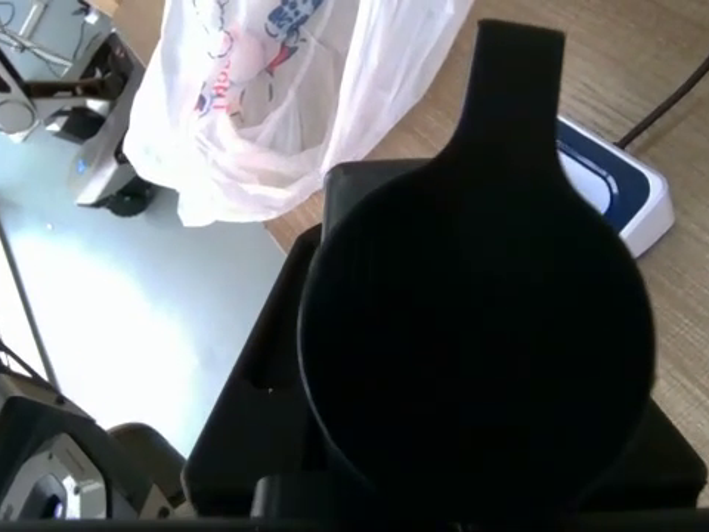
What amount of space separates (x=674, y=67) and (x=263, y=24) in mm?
332

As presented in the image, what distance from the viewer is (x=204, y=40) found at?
0.420 meters

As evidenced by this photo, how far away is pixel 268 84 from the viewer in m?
0.444

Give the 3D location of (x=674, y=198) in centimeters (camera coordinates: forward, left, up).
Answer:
(26.5, -18.1, 3.8)

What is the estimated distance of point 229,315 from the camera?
4.591 feet

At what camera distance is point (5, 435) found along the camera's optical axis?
1.707ft

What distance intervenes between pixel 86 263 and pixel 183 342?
2.344 feet

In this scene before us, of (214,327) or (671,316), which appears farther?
(214,327)

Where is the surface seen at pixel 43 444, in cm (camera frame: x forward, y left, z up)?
(51.3, 32.9, -18.9)

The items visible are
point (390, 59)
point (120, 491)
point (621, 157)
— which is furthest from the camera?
point (120, 491)

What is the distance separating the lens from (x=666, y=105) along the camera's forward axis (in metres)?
0.271

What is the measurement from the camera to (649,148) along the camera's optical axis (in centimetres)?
27.6

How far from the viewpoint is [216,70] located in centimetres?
42.6

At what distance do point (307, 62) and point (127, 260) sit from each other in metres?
1.541

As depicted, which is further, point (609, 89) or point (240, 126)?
point (240, 126)

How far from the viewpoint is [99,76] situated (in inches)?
64.14

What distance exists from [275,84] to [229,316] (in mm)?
1050

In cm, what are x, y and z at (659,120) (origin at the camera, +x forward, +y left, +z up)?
(27.5, -17.9, 8.5)

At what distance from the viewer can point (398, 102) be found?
0.352 meters

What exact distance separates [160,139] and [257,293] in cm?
97.5

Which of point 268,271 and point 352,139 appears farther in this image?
point 268,271

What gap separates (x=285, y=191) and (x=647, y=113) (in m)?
0.240

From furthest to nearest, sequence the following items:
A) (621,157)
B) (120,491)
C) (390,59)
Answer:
(120,491), (390,59), (621,157)
